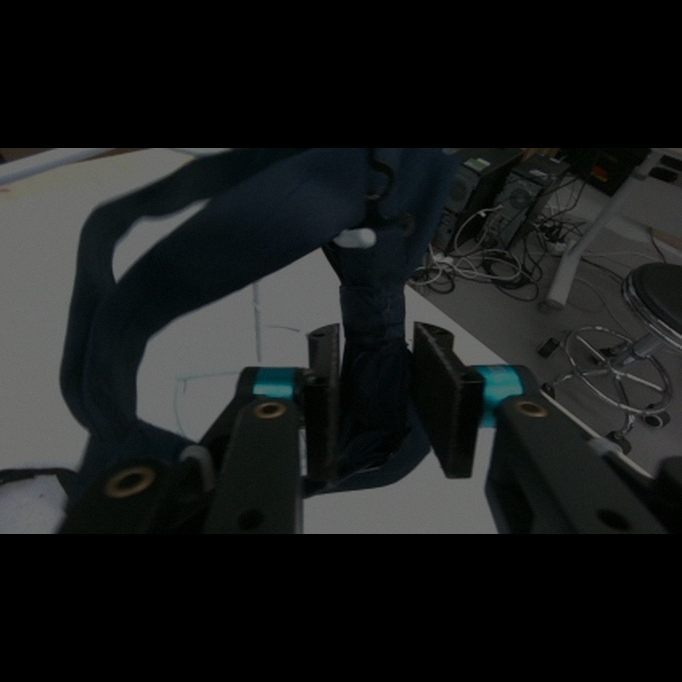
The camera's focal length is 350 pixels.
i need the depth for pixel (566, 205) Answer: ~196.1 centimetres
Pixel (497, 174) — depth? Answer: ~132.7 centimetres
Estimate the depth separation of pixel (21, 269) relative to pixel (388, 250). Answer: ~23.3 centimetres
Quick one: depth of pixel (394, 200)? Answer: ~8.9 centimetres
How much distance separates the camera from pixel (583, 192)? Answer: ~213.2 centimetres
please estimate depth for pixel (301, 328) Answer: ~32.1 centimetres
